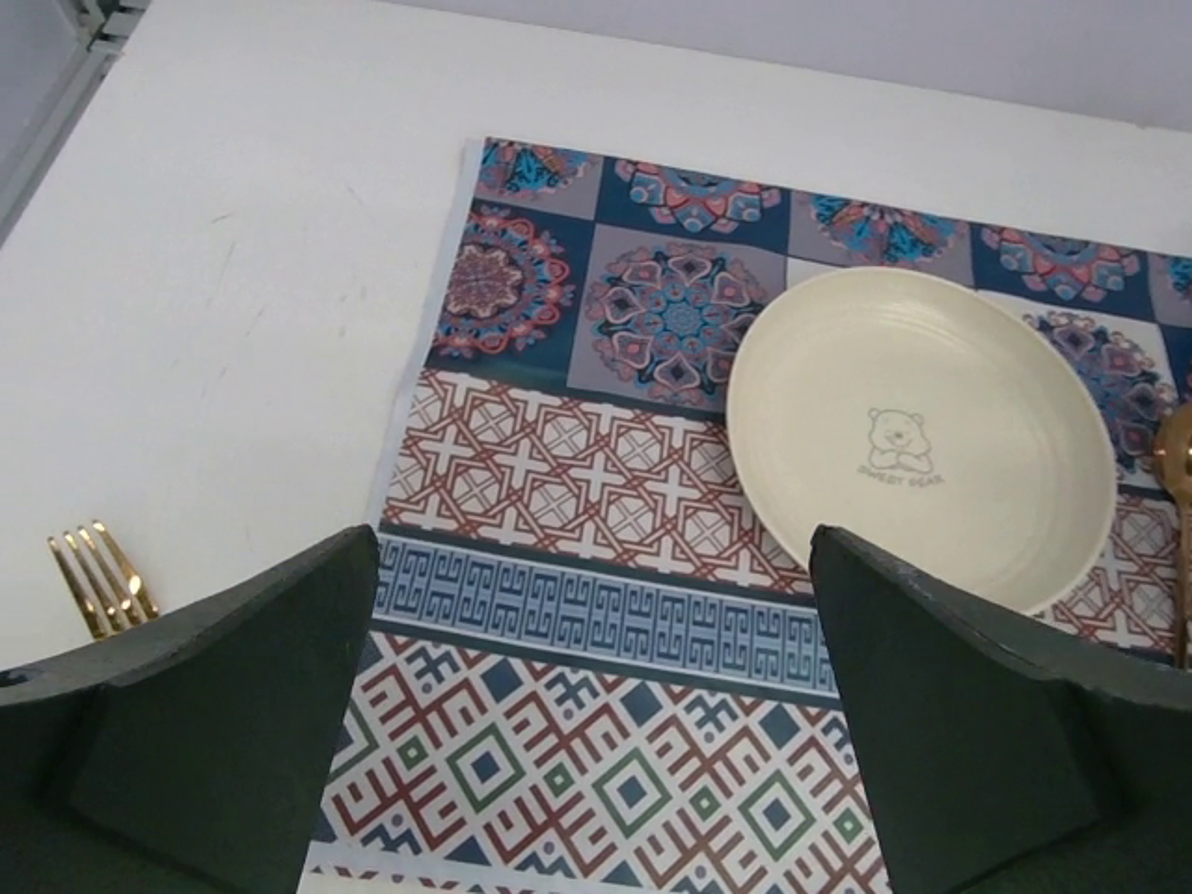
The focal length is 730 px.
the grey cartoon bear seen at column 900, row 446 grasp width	0.032 m
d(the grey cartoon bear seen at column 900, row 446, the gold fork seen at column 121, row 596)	0.378 m
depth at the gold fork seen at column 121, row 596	0.316 m
